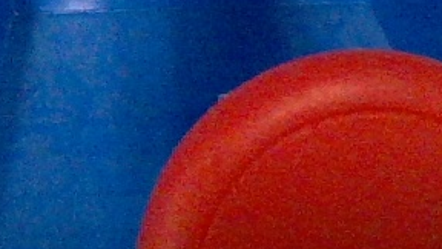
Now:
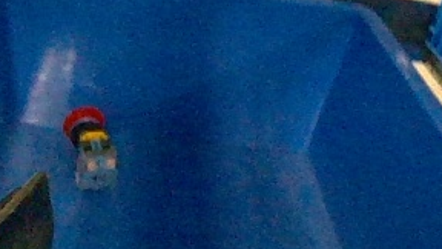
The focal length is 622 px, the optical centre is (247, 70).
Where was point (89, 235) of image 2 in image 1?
[132, 127]
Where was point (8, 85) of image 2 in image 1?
out of view
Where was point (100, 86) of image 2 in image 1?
out of view
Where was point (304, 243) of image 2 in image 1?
hidden
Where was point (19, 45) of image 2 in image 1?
out of view
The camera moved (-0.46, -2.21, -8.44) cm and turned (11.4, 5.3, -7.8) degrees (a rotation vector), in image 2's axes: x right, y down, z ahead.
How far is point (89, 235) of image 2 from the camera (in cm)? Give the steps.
Same point in image 1: (132, 127)
Lens distortion: small
Without the rotation = (132, 127) rotated by (-11.4, -5.3, 7.8) degrees = (50, 237)
Parallax in x = 50 - 89 = -39 px
Pixels from centre = 50 - 247 = -197 px
Depth = (focal length · move right - pixels from centre · move ahead) / parallax = (622 · (-0.46) - (-197) · (-8.44)) / (-39) = (-286.12 - 1662.68) / (-39) = -1948.8 / (-39) = 50.0 cm
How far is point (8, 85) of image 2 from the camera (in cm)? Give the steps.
Same point in image 1: out of view, so can't triangulate
Depth ≈ 56.3 cm
